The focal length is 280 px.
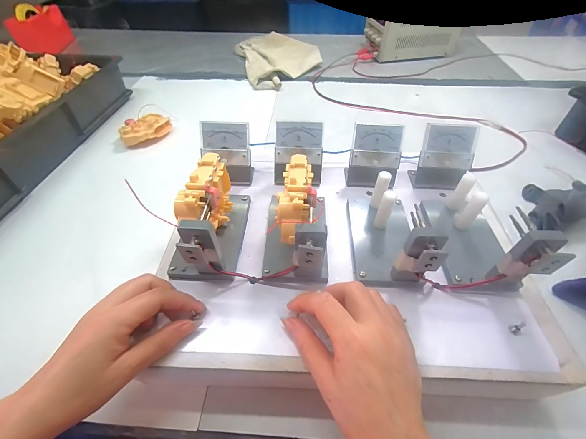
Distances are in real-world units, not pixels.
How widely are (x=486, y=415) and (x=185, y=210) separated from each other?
1.153 ft

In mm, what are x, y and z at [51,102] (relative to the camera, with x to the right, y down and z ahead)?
(-424, -206, 486)

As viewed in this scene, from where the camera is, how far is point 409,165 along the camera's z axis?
1.373 feet

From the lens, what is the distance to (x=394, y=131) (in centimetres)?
35.8

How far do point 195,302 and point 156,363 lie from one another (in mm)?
56

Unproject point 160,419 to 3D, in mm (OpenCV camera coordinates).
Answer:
(-130, 196, 271)

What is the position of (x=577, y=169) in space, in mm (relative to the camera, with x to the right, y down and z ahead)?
(532, -94, 518)

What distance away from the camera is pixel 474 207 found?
30.0cm

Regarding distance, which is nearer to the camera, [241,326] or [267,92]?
[241,326]

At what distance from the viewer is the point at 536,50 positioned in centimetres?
84.9

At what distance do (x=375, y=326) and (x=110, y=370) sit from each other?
0.668ft

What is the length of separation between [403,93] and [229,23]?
151.3 cm

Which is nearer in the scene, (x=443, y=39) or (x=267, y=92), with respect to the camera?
(x=267, y=92)

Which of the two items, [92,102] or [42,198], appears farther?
[92,102]

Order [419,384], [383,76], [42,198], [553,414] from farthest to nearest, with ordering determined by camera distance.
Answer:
[383,76]
[42,198]
[553,414]
[419,384]

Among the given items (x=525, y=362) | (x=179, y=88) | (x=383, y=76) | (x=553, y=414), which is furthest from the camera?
(x=383, y=76)

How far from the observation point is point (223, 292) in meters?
0.28

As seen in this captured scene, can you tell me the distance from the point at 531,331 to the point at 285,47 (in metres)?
0.98

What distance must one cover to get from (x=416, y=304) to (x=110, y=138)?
63.6cm

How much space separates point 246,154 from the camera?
0.36 meters

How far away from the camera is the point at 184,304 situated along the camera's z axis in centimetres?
24.5

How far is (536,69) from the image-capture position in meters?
0.81

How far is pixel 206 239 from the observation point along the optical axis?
0.773 feet
